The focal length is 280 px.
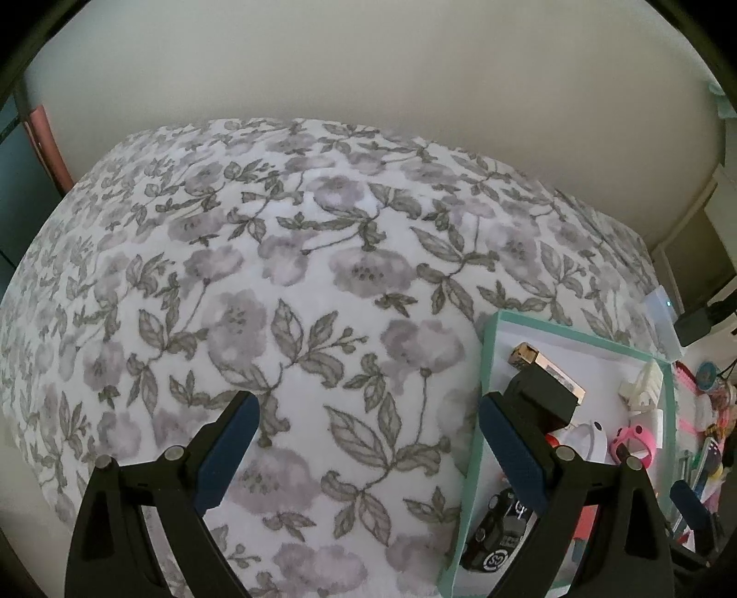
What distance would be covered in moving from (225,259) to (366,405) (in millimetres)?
194

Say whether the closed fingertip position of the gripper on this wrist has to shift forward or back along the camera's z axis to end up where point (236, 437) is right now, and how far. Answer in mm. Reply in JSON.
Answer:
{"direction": "back", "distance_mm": 46}

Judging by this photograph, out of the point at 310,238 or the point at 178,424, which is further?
the point at 310,238

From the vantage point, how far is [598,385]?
0.695 feet

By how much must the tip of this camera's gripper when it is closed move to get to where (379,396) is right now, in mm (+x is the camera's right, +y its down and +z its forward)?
(10, 25, 76)

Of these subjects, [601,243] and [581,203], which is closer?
[601,243]

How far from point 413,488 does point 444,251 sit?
21.7 cm

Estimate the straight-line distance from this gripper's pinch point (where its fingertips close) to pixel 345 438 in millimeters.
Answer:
82

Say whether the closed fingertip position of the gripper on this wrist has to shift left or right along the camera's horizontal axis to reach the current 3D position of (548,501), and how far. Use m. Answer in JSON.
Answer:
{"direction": "right", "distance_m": 0.050}

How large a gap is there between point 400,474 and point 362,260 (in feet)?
0.61

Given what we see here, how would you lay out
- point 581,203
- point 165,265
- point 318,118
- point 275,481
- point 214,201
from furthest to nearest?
point 318,118 > point 581,203 > point 214,201 > point 165,265 > point 275,481

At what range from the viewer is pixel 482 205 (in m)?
0.31

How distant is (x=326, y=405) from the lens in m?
0.20

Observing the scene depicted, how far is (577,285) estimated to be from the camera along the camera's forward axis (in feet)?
0.88

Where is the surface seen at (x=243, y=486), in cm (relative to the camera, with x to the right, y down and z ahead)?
(-9.1, 12.5, 16.6)

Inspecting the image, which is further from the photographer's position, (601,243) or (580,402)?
(601,243)

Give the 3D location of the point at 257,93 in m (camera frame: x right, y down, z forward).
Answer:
(-0.210, -0.427, 0.385)

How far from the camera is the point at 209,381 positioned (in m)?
0.20

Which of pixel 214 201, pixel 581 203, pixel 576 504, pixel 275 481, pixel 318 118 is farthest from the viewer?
pixel 318 118

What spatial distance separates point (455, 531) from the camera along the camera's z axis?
0.16m

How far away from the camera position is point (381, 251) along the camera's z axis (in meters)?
0.27

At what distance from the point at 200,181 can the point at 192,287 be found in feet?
0.63

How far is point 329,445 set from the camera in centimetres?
18.7

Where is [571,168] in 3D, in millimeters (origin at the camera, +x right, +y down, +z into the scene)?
(362, -263, 354)

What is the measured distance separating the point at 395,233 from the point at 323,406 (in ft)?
0.59

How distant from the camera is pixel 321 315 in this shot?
0.766 ft

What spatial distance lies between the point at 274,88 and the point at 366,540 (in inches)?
25.31
